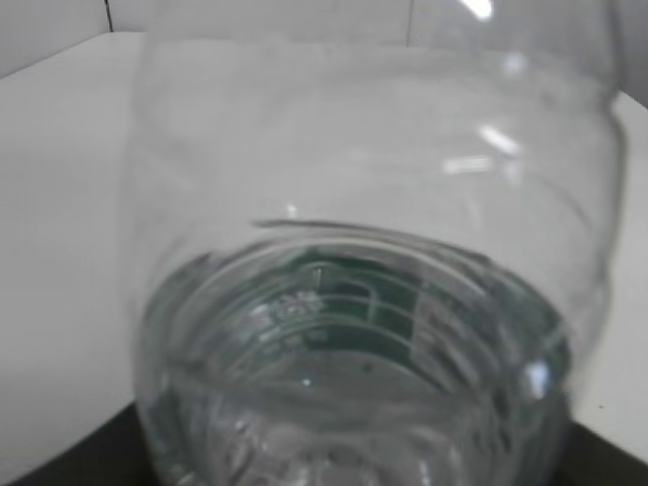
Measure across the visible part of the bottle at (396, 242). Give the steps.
Physical size ≈ 24.1 cm
Edges: (124, 242), (613, 242)
Size in pixels = 613 - 124 = 489 px
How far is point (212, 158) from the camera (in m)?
0.320
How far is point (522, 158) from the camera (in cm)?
34.0
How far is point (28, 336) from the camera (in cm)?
17.7
